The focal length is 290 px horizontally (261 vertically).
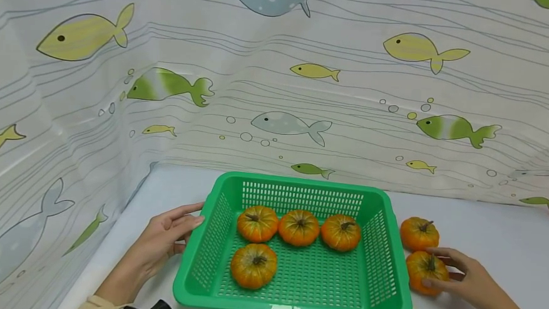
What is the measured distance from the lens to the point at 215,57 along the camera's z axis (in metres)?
0.510

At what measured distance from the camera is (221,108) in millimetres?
598

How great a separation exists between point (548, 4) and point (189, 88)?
61.3 centimetres

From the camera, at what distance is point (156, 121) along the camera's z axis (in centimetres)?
61.1

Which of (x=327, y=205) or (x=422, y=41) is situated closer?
(x=422, y=41)

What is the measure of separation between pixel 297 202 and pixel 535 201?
2.044 ft

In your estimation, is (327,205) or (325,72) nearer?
(325,72)

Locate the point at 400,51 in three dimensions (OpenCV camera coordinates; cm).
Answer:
(21.9, -19.9, 47.6)

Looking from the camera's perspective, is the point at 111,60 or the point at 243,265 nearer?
the point at 111,60

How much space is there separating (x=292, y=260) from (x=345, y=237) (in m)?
0.112

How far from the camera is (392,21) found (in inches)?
17.55

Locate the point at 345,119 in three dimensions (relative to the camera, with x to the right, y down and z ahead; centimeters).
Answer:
(14.8, -8.1, 59.2)

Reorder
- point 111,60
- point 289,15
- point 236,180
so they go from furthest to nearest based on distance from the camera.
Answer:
point 236,180 > point 289,15 > point 111,60

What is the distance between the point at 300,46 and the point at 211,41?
0.488ft

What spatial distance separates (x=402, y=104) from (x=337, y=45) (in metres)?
0.188

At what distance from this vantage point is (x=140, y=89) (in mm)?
532

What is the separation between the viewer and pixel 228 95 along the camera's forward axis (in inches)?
22.47

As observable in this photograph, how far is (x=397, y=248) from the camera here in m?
0.494

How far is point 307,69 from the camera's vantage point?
52.0 centimetres

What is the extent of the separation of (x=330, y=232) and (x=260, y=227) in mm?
135

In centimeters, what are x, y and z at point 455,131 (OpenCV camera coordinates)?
(37.8, -5.4, 57.2)

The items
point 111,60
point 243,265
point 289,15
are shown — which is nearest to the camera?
point 111,60

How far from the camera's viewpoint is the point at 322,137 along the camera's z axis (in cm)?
63.1
